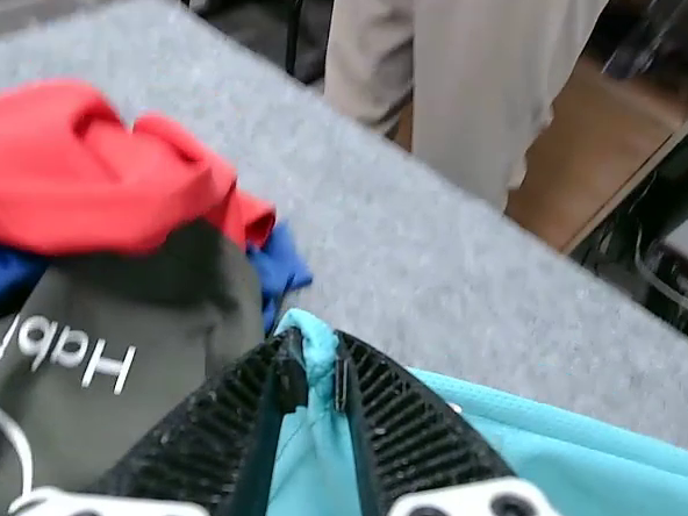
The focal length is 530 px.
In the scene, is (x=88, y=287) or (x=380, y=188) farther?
(x=380, y=188)

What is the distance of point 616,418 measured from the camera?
1.078 ft

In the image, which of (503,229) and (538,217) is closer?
(503,229)

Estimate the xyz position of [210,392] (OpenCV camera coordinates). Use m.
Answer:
(-0.026, 0.026, 0.104)

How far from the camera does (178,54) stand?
18.47 inches

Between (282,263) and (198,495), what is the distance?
27.2cm

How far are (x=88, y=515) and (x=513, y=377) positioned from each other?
0.977ft

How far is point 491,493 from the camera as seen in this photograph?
0.248 feet

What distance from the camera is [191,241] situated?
30.9 centimetres

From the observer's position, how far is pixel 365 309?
0.339 metres

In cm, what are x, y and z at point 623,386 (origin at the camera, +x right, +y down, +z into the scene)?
(18.0, 8.3, 34.4)

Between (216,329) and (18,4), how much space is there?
1640 mm

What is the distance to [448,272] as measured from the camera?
0.374m

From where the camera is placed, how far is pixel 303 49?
157.6cm

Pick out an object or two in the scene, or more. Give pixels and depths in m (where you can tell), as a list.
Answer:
- dark shirt (121, 323)
- blue shirt (277, 258): 0.352 m
- red shirt (84, 159)

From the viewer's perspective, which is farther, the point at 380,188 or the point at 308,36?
the point at 308,36

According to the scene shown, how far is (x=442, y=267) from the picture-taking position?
1.234 ft

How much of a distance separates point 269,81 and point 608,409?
0.369m
